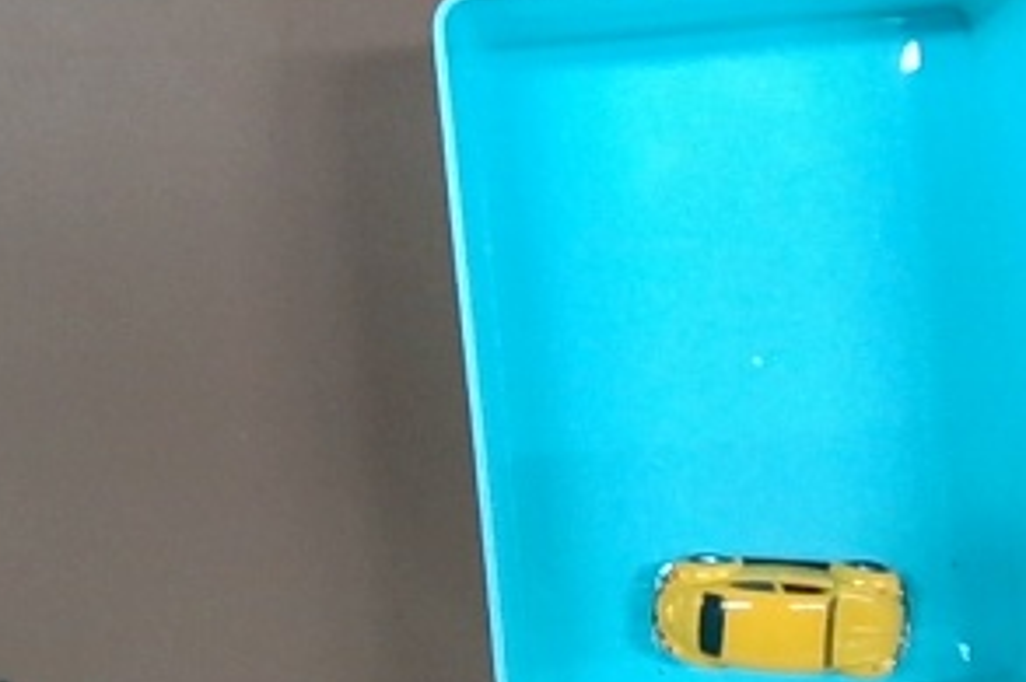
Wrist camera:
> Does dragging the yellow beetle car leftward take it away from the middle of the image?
No.
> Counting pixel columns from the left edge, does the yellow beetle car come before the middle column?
No.
